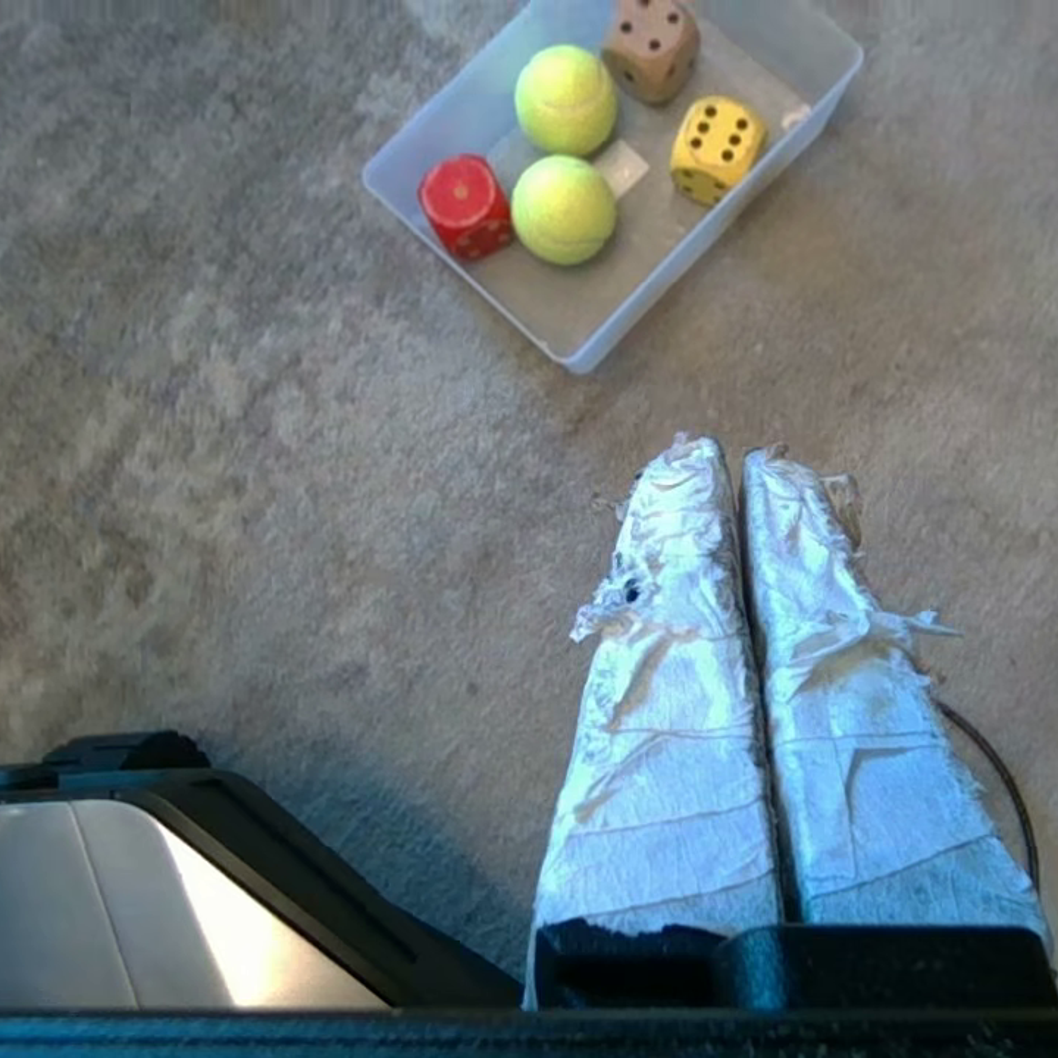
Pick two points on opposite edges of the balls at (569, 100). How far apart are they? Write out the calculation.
Actual span ≈ 6.6 cm
Endpoints: (515, 92), (618, 108)
Span in the image = √((618 - 515)² + (108 - 92)²) = 104 px
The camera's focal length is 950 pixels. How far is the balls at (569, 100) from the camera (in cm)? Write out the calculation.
Distance = focal length × actual span / span in the image = 950 × 6.6 / 104 = 60.3 cm
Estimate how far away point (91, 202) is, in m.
0.658
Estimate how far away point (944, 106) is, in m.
0.640
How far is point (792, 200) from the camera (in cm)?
63.8
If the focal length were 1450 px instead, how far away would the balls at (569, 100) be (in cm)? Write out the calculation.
Distance = focal length × actual span / span in the image = 1450 × 6.6 / 104 = 92.0 cm
